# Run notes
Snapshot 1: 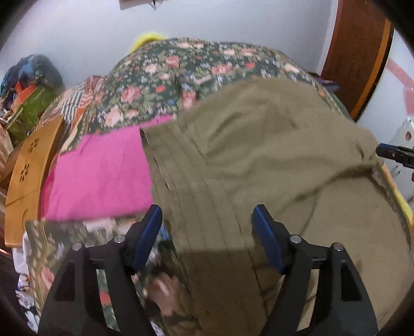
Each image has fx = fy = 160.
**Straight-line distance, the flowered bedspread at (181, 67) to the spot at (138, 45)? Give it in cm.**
101.8cm.

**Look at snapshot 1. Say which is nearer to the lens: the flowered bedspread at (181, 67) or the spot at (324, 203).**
The spot at (324, 203).

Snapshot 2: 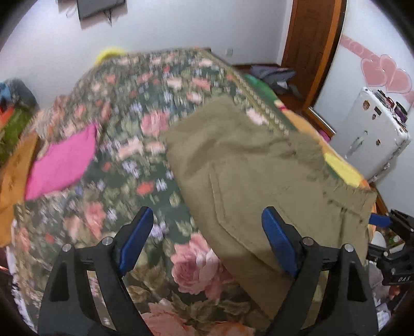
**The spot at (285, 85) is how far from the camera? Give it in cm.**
126.7cm.

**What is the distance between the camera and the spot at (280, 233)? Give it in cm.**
7.8cm.

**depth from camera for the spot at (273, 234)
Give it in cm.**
8.7cm.

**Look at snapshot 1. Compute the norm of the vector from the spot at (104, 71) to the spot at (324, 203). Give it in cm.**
157.7cm.

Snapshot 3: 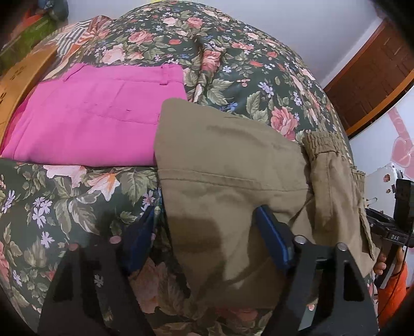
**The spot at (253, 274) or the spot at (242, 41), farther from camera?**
The spot at (242, 41).

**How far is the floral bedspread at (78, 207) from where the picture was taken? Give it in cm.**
8.4cm.

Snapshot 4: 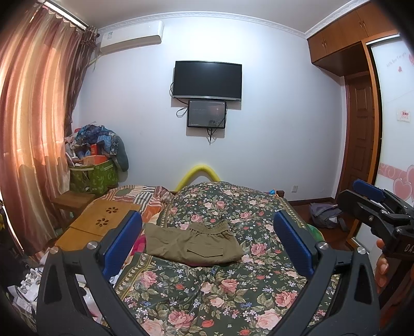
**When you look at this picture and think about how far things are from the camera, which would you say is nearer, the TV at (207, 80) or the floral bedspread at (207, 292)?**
The floral bedspread.

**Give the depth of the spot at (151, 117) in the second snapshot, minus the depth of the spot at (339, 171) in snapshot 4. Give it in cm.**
-154.3cm.

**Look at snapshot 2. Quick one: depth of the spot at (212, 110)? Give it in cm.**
26.9cm.

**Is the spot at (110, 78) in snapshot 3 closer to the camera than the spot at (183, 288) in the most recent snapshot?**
Yes.

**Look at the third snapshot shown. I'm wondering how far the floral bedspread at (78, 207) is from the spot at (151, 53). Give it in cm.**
29.1cm.

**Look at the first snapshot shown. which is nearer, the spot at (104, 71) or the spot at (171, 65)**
The spot at (171, 65).

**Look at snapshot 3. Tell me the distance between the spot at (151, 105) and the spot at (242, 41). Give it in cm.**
35.6cm.

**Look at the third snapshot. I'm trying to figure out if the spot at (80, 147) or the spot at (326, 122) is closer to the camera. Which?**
The spot at (80, 147).

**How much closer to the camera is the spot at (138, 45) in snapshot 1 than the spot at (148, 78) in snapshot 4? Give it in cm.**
59.3cm.

